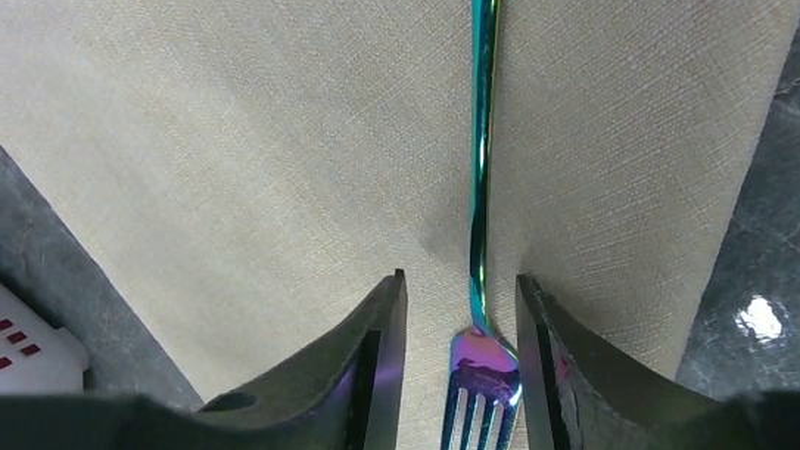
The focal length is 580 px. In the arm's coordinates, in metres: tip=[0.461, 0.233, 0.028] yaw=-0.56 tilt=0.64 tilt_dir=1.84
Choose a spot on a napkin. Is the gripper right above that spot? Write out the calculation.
Napkin: pixel (237, 74)
Going straight down, the gripper lands at: (471, 278)
Offset right in the image ≈ -0.076 m
Offset up in the image ≈ 0.047 m
Image right, in the arm's axes = (cos(yaw), sin(yaw)) = (cos(-0.56), sin(-0.56)) = (0.847, -0.531)
Image up, in the arm's axes = (-sin(yaw), cos(yaw)) = (0.531, 0.847)
Move = offset right × image right + offset up × image up = -0.076 × (0.847, -0.531) + 0.047 × (0.531, 0.847) = (-0.039, 0.080) m
Target = tip + move = (0.461, 0.233) + (-0.039, 0.080) = (0.422, 0.313) m
Length of the move = √((-0.039)² + 0.080²) = 0.089 m
Lined up (within 0.02 m)? 0.089 ≥ 0.02, so no
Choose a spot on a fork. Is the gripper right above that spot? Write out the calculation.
Fork: pixel (485, 148)
Going straight down, the gripper lands at: (471, 278)
Offset right in the image ≈ 0.004 m
Offset up in the image ≈ 0.038 m
Image right, in the arm's axes = (cos(yaw), sin(yaw)) = (cos(-0.56), sin(-0.56)) = (0.847, -0.531)
Image up, in the arm's axes = (-sin(yaw), cos(yaw)) = (0.531, 0.847)
Move = offset right × image right + offset up × image up = 0.004 × (0.847, -0.531) + 0.038 × (0.531, 0.847) = (0.024, 0.030) m
Target = tip + move = (0.461, 0.233) + (0.024, 0.030) = (0.485, 0.263) m
Length of the move = √(0.024² + 0.030²) = 0.038 m
Lined up (within 0.02 m)? 0.038 ≥ 0.02, so no
